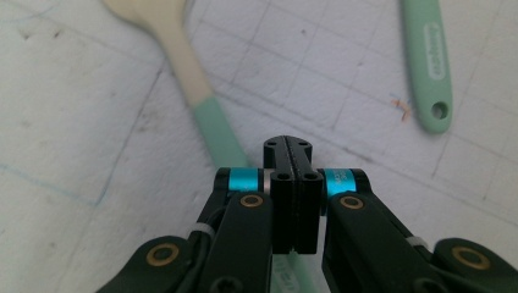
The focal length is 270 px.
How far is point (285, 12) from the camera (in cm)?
11.6
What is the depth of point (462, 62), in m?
0.116
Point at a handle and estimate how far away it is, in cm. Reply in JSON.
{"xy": [426, 53], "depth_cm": 11.0}
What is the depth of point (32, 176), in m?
0.110
